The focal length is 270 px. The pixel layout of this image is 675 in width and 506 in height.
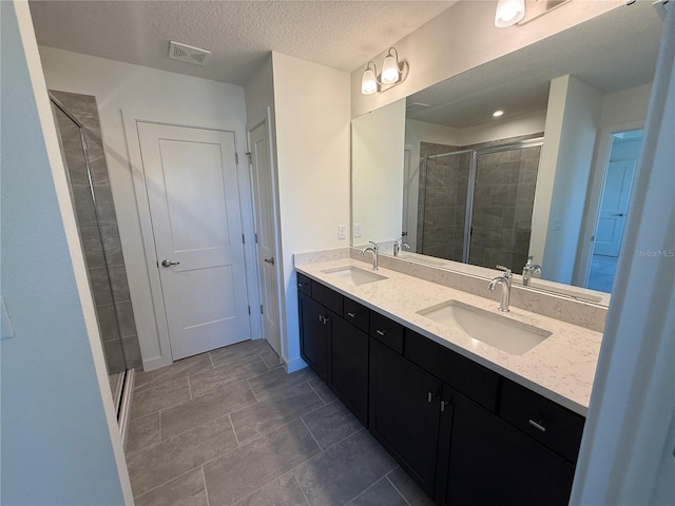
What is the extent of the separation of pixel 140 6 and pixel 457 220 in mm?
2127

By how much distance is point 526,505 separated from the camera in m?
0.91

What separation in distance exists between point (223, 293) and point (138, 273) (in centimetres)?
71

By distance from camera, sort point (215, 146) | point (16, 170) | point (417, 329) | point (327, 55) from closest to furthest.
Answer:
point (16, 170), point (417, 329), point (327, 55), point (215, 146)

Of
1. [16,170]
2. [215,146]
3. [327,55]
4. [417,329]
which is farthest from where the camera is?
[215,146]

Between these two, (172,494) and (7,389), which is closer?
(7,389)

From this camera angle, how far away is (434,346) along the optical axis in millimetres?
1158

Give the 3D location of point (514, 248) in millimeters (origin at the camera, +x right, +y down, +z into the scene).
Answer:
(943, -25, 1463)

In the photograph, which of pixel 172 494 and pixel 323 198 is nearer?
pixel 172 494

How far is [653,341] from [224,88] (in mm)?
2924

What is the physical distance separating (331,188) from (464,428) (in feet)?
6.02

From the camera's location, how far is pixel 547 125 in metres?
1.27

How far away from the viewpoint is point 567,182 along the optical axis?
49.0 inches

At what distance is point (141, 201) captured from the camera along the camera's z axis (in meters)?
2.22

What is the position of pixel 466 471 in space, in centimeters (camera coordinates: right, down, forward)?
(51, 87, 109)

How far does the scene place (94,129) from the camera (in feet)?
6.54

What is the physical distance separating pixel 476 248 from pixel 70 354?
188 cm

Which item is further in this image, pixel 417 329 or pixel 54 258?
pixel 417 329

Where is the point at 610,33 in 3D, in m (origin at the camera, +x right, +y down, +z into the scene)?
(1.06, -0.86, 1.07)

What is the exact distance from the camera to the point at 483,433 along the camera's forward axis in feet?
3.32

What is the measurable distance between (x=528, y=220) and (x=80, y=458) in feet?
6.69

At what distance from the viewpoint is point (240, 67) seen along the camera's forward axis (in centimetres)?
213

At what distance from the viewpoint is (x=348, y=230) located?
8.18 ft
